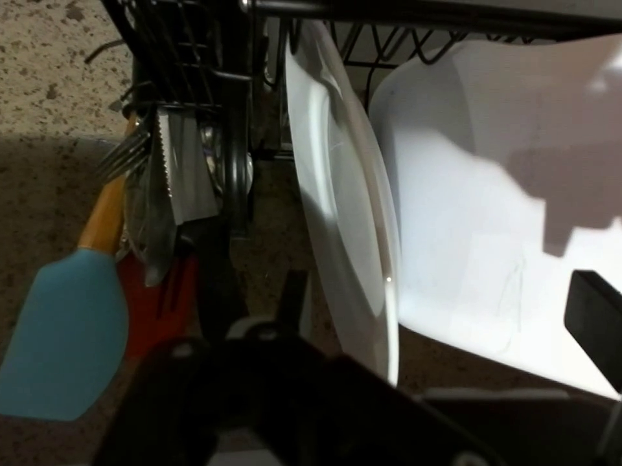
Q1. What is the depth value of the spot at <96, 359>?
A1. 290 mm

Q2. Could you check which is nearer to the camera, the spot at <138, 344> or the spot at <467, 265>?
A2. The spot at <467, 265>

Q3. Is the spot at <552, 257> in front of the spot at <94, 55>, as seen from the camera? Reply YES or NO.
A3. YES

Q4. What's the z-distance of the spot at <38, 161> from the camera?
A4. 404 mm

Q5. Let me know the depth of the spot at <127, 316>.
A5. 310 mm

